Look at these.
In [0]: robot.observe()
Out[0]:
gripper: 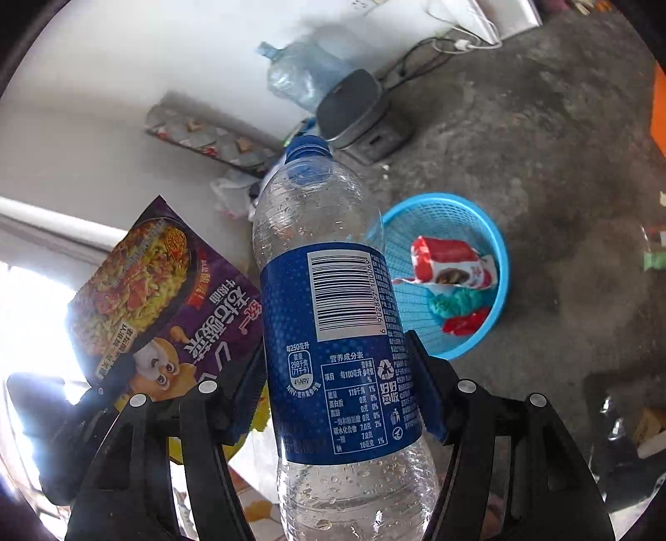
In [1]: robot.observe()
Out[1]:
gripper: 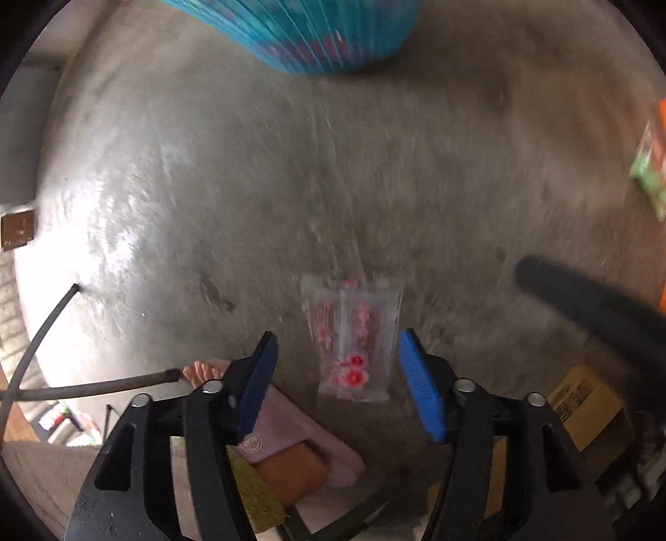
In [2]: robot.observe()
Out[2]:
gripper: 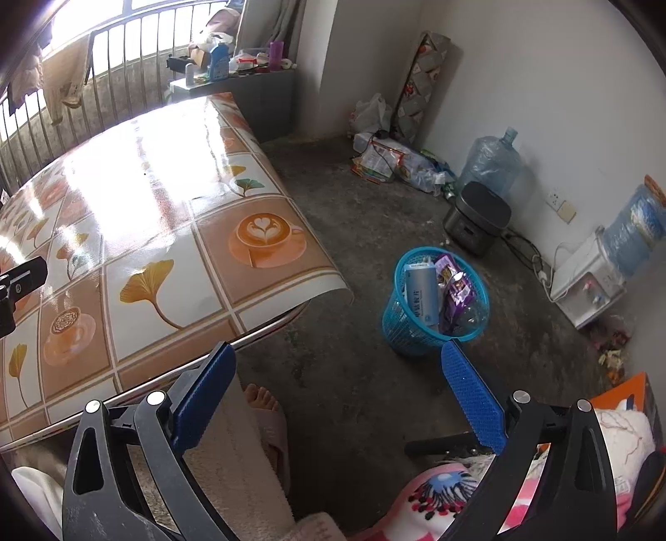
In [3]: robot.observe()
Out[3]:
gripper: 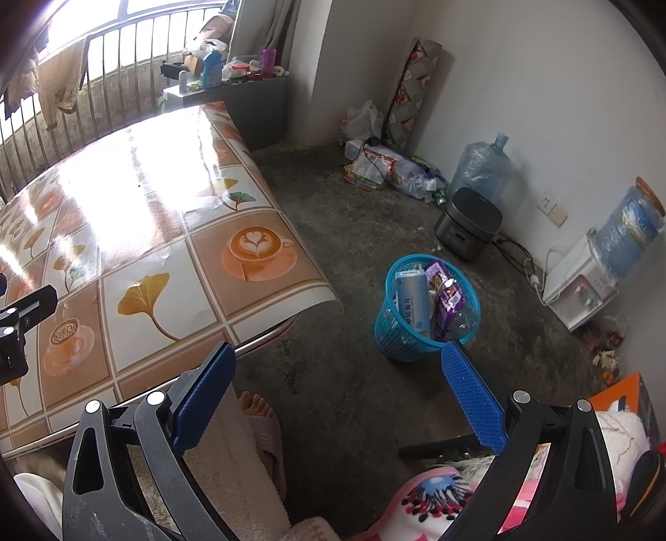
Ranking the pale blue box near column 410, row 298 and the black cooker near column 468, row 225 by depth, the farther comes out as the black cooker.
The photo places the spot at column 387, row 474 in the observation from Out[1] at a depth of 11.3 inches.
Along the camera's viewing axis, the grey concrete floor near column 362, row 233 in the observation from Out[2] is 35.1 inches out.
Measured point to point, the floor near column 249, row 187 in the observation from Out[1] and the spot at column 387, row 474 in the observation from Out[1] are 16.5 inches apart.
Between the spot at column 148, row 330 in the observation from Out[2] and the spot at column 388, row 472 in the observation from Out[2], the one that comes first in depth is the spot at column 148, row 330 in the observation from Out[2].
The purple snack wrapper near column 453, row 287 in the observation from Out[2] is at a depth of 20.9 inches.
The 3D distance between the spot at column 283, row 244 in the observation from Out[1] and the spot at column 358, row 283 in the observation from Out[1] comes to 3.2 inches.
